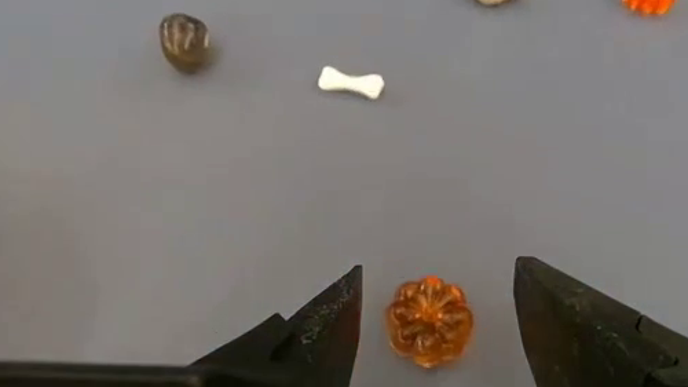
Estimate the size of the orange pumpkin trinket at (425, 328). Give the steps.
Real span ≈ 2.2 cm
Endpoints: (410, 357), (449, 284)
Apparent span = √((449 - 410)² + (357 - 284)²) = 83 px
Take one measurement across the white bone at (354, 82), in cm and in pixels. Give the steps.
Real span ≈ 2.4 cm
Endpoints: (320, 77), (381, 87)
Apparent span = √((381 - 320)² + (87 - 77)²) = 62 px
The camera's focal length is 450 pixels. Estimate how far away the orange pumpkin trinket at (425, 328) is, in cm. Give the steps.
Depth = focal length × real span / apparent span = 450 × 2.2 / 83 = 11.9 cm
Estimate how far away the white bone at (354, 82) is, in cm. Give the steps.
Depth = focal length × real span / apparent span = 450 × 2.4 / 62 = 17.4 cm
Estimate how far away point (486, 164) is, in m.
0.154
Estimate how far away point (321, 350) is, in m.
0.066
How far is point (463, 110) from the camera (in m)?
0.168
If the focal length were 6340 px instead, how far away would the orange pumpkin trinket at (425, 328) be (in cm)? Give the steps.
Depth = focal length × real span / apparent span = 6340 × 2.2 / 83 = 168.0 cm
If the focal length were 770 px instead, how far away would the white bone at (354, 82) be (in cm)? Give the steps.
Depth = focal length × real span / apparent span = 770 × 2.4 / 62 = 29.8 cm
